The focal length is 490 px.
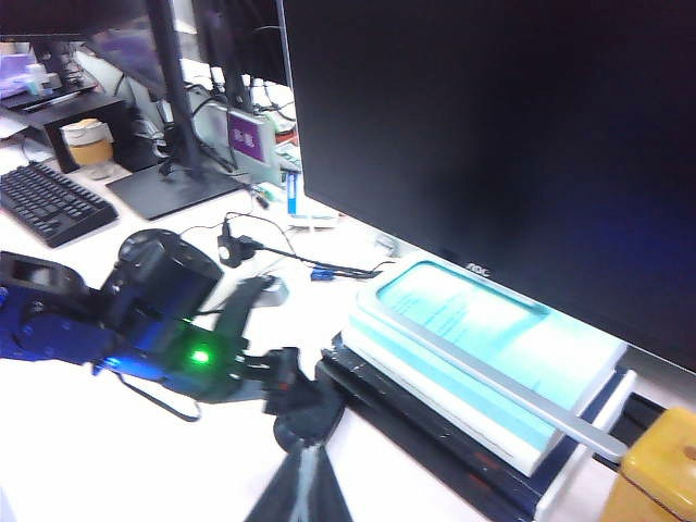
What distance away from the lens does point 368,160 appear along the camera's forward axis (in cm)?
52.6

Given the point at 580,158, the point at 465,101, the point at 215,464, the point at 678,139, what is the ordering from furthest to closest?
the point at 215,464 → the point at 465,101 → the point at 580,158 → the point at 678,139

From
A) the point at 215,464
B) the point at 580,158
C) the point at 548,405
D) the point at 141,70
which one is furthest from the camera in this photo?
the point at 141,70

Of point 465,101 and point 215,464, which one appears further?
point 215,464

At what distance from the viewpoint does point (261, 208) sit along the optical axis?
3.340 ft

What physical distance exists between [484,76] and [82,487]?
568mm

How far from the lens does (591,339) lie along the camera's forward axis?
52.5cm

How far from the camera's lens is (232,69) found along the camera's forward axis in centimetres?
105.8

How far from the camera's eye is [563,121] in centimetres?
35.5

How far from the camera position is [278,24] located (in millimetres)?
1017

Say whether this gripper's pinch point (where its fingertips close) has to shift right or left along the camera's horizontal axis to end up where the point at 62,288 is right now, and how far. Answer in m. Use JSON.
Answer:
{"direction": "left", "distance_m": 0.199}

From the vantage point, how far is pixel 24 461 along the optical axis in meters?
0.558

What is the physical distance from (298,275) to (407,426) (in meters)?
0.357

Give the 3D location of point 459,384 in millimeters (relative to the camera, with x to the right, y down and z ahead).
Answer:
(106, 127, 501)

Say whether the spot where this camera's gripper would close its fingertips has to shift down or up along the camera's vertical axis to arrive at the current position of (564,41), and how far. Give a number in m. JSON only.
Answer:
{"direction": "up", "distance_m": 0.181}

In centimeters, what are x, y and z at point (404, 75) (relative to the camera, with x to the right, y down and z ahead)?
(4.4, -16.3, 43.9)

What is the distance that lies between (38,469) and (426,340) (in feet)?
1.487

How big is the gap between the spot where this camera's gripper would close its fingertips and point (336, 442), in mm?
493

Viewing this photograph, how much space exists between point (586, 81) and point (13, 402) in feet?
2.378

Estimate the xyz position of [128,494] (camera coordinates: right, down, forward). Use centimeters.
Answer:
(-23.6, 24.6, 52.1)

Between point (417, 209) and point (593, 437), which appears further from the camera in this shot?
point (417, 209)

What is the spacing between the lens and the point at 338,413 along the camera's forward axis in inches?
22.45

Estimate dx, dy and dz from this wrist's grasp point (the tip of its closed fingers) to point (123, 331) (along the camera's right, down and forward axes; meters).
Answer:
(-0.168, 0.018, 0.285)

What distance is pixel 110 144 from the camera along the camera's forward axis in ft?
3.959

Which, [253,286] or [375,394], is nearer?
[253,286]

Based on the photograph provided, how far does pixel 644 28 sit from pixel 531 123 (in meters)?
0.095

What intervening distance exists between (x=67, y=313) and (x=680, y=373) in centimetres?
67.3
